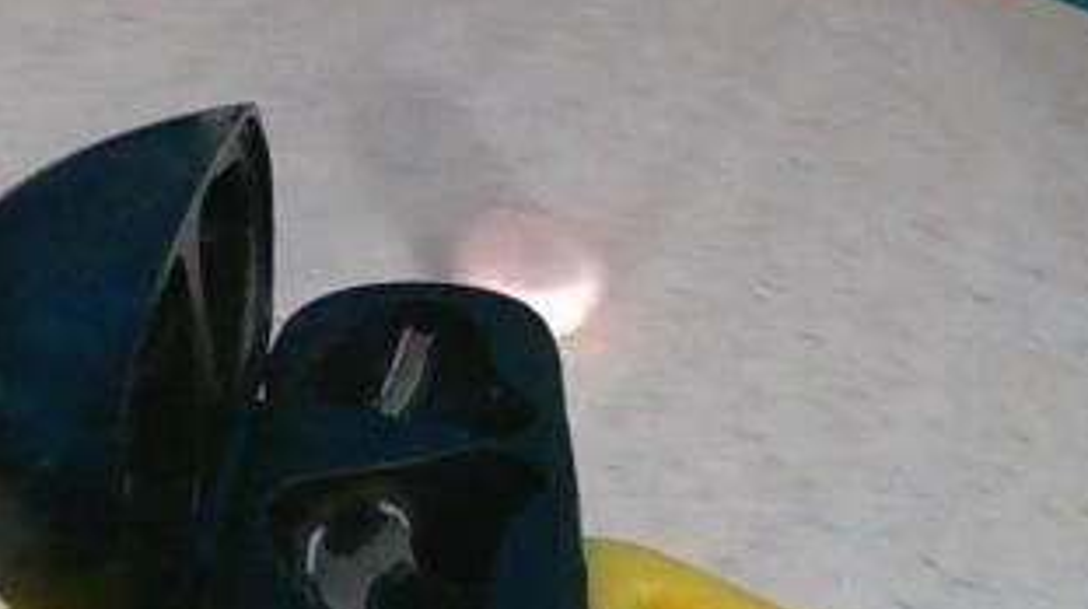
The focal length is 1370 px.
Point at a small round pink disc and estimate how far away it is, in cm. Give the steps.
Position in the image: (530, 253)
Endpoints: (475, 230), (596, 300)
Apparent size = √((596 − 475)² + (300 − 230)²) = 140 px
Actual size ≈ 4.3 cm
Depth = focal length × actual size / apparent size = 1370 × 4.3 / 140 = 42.1 cm
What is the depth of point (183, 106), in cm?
48.7
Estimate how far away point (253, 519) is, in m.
0.075
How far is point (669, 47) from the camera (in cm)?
55.4
